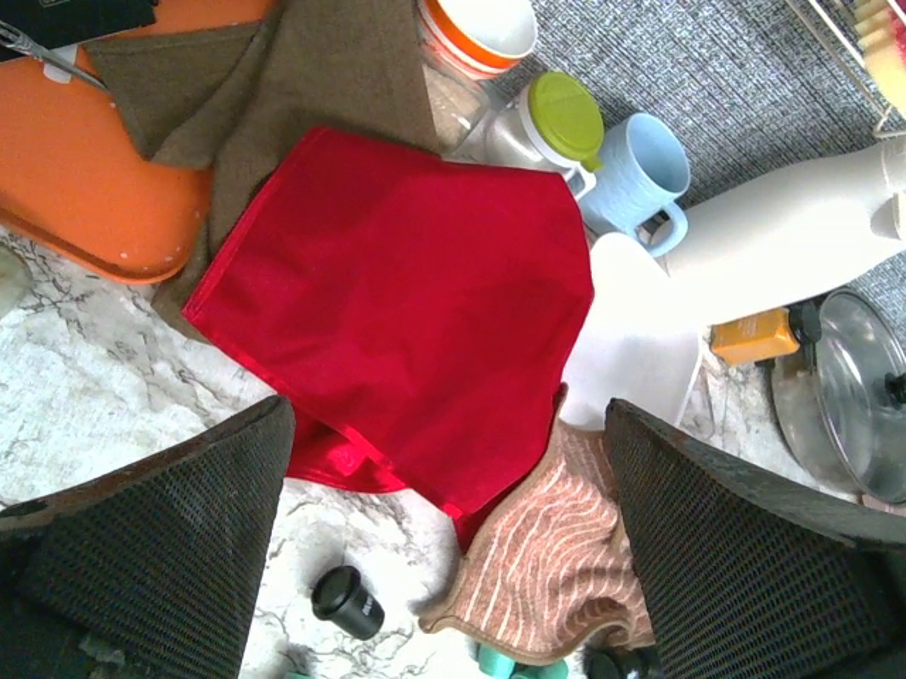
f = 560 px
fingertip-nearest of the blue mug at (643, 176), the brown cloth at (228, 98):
the brown cloth
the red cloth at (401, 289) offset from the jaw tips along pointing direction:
201 millimetres
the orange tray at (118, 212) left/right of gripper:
left
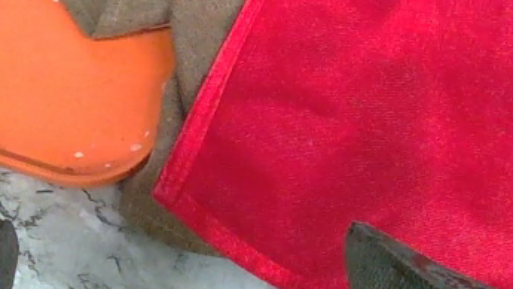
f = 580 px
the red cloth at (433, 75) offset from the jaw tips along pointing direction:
93 millimetres
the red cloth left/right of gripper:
right
